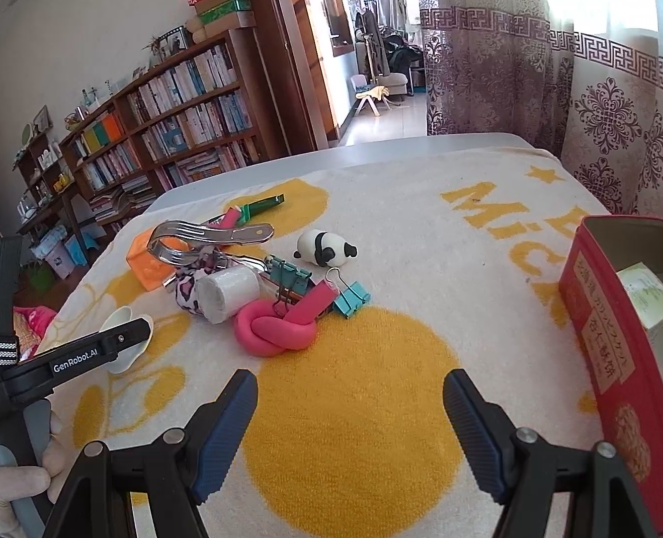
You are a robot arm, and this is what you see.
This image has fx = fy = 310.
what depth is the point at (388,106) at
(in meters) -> 3.284 m.
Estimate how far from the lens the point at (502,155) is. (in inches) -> Depth: 15.1 in.
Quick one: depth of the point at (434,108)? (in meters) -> The camera is 0.577 m from the point at (434,108).
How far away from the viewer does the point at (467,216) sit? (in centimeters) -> Approximately 28.2 cm.
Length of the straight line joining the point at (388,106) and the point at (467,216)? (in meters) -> They're about 3.610 m apart.
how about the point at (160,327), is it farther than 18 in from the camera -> No
